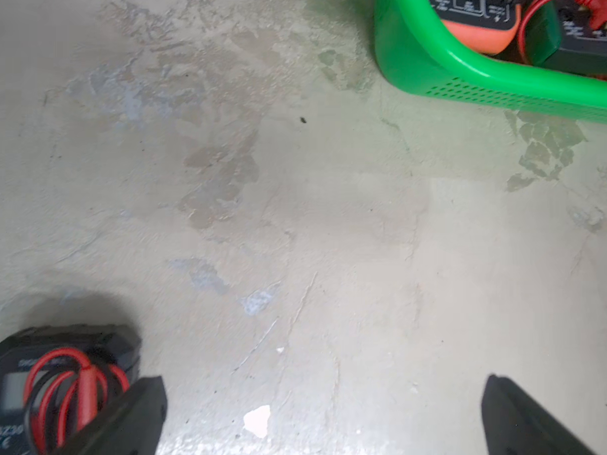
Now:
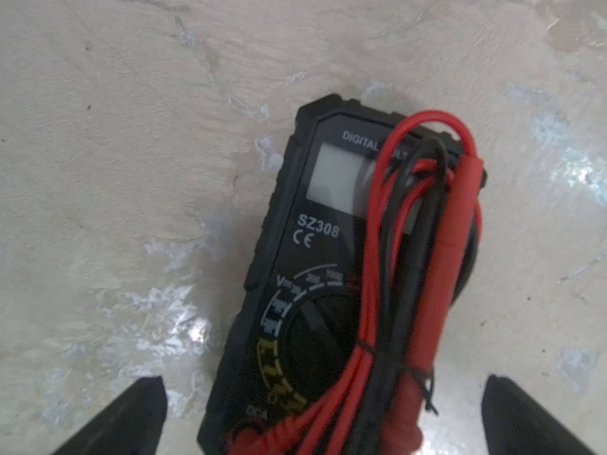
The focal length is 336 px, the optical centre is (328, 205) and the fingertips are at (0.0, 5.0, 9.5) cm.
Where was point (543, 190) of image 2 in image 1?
[209, 319]
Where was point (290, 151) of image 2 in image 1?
out of view
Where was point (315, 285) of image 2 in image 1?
out of view
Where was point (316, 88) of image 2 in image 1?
[22, 309]
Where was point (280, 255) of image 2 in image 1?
out of view
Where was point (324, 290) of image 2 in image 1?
out of view
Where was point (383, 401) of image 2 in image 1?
out of view
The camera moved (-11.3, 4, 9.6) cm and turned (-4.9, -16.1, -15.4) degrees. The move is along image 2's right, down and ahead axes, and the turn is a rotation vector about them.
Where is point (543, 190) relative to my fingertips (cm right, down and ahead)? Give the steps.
In image 1: (209, 319)
Lens distortion: small
Without the rotation = (209, 319) rotated by (4.9, 16.1, 15.4) degrees = (289, 261)
Disparity in x = 289 - 543 = -254 px
Pixels from centre = 289 - 328 = -39 px
Depth = (focal length * move right - pixels from centre * move ahead) / disparity = (336 * (-11.3) - (-39) * 9.6) / (-254) = (-3796.8 - (-374.4)) / (-254) = -3422.4 / (-254) = 13.5 cm
Right of the camera = (x - centre x) * depth / focal length = (543 - 328) * 13.5 / 336 = 8.6 cm
Down from the camera = (y - centre y) * depth / focal length = (190 - 205) * 13.5 / 336 = -0.6 cm
Offset = (right, down, depth) - fingertips = (8.6, -0.6, 13.5) - (0.0, 5.0, 9.5) = (8.6, -5.6, 4.0) cm
Between the fingers? no
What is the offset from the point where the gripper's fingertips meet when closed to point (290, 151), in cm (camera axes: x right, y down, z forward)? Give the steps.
In image 1: out of view, so can't triangulate
Depth by eye ≈ 10.9 cm
Right of the camera ≈ -1.2 cm
Down from the camera ≈ -1.6 cm
Offset = (right, down, depth) - fingertips = (-1.2, -1.6, 10.9) - (0.0, 5.0, 9.5) = (-1.2, -6.6, 1.4) cm
Between the fingers? no
